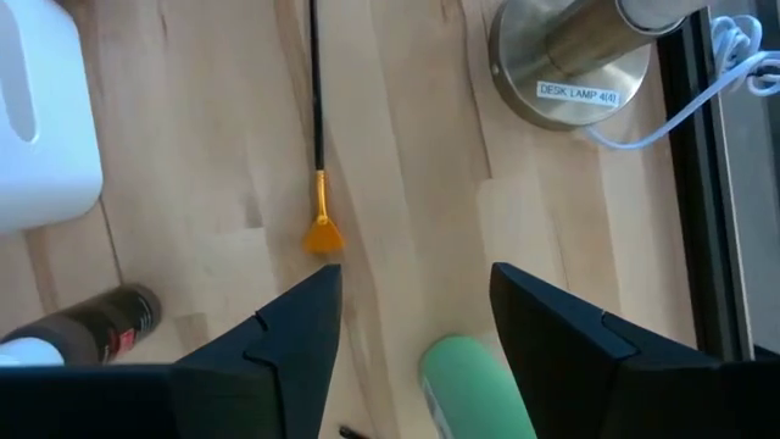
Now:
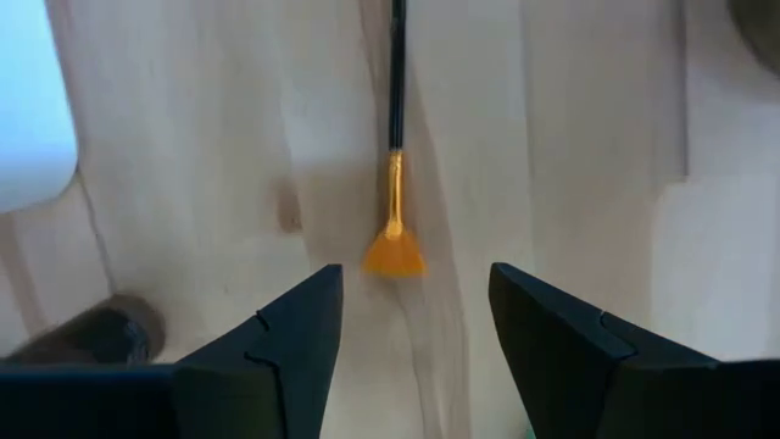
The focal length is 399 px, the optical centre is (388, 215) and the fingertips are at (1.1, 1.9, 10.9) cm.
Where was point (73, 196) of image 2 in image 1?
[94, 215]
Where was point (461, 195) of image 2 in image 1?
[362, 197]
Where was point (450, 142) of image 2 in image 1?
[352, 164]
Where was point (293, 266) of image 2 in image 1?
[256, 251]
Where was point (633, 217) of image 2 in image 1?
[465, 206]
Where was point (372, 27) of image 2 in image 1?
[301, 100]
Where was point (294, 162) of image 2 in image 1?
[255, 182]
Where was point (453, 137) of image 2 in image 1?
[354, 161]
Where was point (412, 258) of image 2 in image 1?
[336, 240]
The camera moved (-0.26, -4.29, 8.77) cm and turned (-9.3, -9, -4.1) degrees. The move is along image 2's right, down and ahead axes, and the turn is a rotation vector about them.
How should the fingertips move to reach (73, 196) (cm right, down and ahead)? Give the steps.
Same point in image 1: (94, 215)
Lens distortion: small
Without the rotation = (94, 215) rotated by (9.3, 9, 4.1) degrees = (180, 135)
Disparity in x = 180 - 73 = 107 px
Pixels from centre = 180 - 388 = -208 px
Depth = (focal length * move right - pixels from centre * move ahead) / disparity = (399 * (-0.26) - (-208) * 8.77) / 107 = (-103.74 - (-1824.16)) / 107 = 1720.42 / 107 = 16.1 cm
Right of the camera ≈ -12.9 cm
Down from the camera ≈ -0.8 cm
Offset = (right, down, depth) - fingertips = (-12.9, -0.8, 16.1) - (1.1, 1.9, 10.9) = (-14.0, -2.7, 5.2) cm
If I closed now, would that point be between the fingertips? no
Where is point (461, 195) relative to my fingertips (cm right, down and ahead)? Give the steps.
Same point in image 1: (362, 197)
Lens distortion: small
Without the rotation = (362, 197) rotated by (9.3, 9, 4.1) degrees = (429, 131)
Disparity in y = 131 - 195 = -64 px
Pixels from centre = 131 - 215 = -84 px
Depth = (focal length * move down - pixels from centre * move ahead) / disparity = (399 * (-4.29) - (-84) * 8.77) / (-64) = (-1711.71 - (-736.68)) / (-64) = -975.03 / (-64) = 15.2 cm
Right of the camera = (x - centre x) * depth / focal length = (461 - 388) * 15.2 / 399 = 2.8 cm
Down from the camera = (y - centre y) * depth / focal length = (195 - 215) * 15.2 / 399 = -0.8 cm
Offset = (right, down, depth) - fingertips = (2.8, -0.8, 15.2) - (1.1, 1.9, 10.9) = (1.7, -2.7, 4.3) cm
If I closed now, would that point be between the fingertips? no
